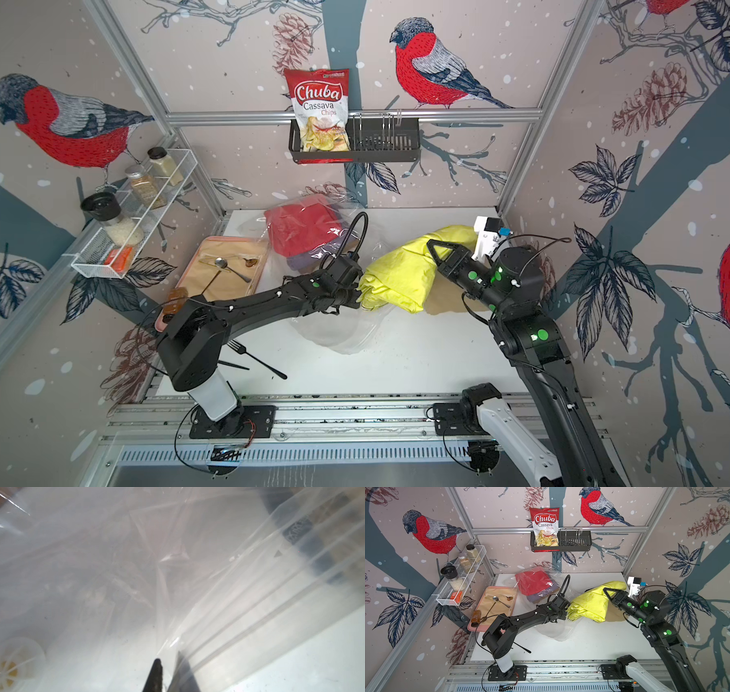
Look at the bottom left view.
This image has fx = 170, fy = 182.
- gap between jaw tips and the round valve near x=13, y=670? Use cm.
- My estimate: 15.6 cm.
